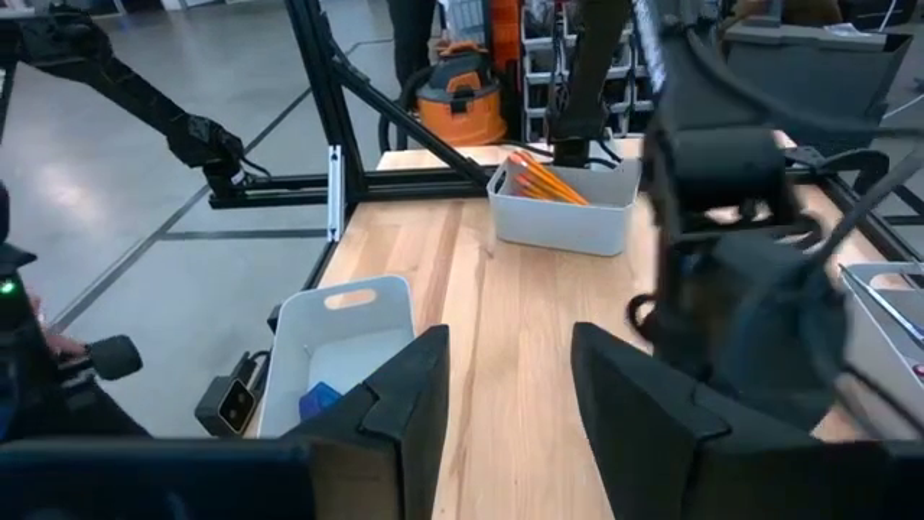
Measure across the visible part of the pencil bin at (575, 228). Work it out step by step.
True size: about 17.9 cm
Edges: (491, 207), (631, 207)
Size in pixels = 631 - 491 = 140 px
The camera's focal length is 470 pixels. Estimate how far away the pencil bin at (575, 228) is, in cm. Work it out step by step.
Depth = focal length * true size / size in pixels = 470 * 17.9 / 140 = 60.1 cm
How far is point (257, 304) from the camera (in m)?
1.97
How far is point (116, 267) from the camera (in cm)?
227.4
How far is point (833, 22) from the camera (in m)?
1.87
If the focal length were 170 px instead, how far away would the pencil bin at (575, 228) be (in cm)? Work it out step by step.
Depth = focal length * true size / size in pixels = 170 * 17.9 / 140 = 21.7 cm
